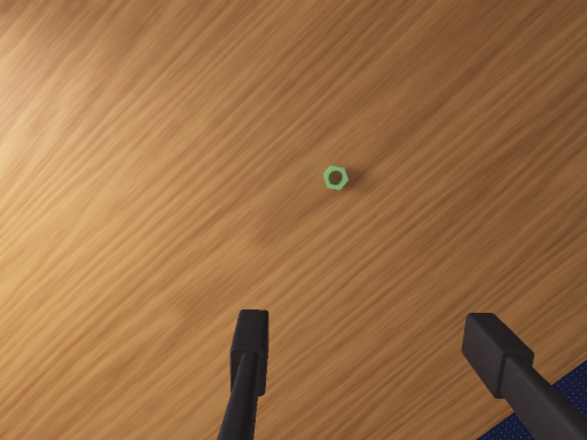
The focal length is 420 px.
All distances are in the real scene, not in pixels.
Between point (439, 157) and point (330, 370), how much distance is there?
0.734 ft

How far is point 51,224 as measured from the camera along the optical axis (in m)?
0.387

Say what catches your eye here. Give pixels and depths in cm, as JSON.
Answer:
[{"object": "nut", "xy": [337, 185], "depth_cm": 36.0}]

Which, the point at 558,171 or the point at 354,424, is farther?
the point at 354,424

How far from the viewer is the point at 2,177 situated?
1.247 feet

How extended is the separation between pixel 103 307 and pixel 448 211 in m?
0.334

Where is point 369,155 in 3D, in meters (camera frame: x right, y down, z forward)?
(0.066, -0.056, 0.364)

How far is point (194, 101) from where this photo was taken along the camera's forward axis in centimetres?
36.1

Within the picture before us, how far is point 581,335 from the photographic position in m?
0.388

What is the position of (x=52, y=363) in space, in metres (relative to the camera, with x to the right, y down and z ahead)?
(-0.239, 0.143, 0.414)

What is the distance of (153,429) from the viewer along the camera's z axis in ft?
1.390

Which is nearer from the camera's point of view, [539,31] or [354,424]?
[539,31]

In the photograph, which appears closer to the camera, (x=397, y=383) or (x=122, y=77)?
(x=122, y=77)

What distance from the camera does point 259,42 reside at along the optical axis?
35.0 cm

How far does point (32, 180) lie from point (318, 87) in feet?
0.887

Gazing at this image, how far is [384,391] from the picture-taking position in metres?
0.406

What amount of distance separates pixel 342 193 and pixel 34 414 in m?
0.383

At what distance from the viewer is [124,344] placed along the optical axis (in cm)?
40.7
